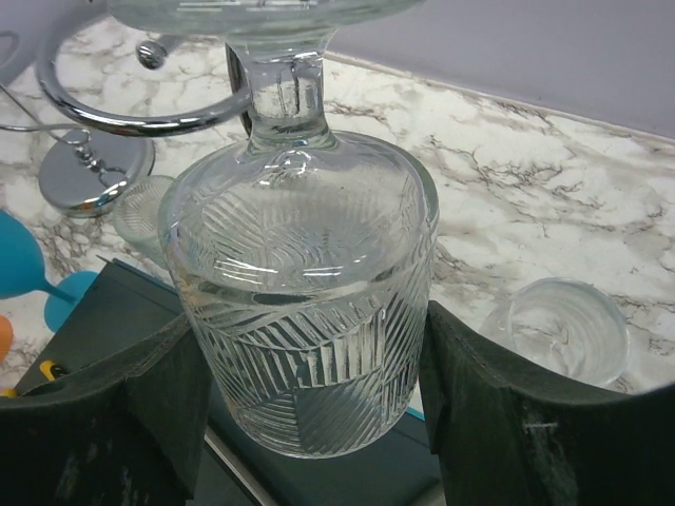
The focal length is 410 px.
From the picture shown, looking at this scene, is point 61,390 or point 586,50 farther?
point 586,50

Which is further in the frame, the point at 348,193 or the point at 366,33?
the point at 366,33

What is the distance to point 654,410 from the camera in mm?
42

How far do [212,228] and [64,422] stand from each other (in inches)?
1.61

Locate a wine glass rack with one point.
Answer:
[137, 116]

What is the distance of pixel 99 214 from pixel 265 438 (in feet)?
1.60

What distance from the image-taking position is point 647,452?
4.4 cm

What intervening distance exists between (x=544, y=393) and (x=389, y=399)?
0.05 meters

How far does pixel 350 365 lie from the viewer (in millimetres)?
92

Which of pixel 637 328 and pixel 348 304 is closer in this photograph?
pixel 348 304

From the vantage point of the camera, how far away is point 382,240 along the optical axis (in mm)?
82

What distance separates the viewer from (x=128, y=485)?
0.08 m

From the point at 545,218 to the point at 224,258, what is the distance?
42.1 centimetres

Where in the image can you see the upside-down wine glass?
(306, 242)

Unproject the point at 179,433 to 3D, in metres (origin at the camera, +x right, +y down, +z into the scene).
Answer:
(-0.041, 0.046, 0.105)

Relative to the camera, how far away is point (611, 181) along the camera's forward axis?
43.6cm

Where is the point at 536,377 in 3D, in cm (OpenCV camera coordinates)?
(3.7, 2.3, 7.9)

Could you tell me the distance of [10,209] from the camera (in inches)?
20.76

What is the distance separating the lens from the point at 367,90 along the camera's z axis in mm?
539
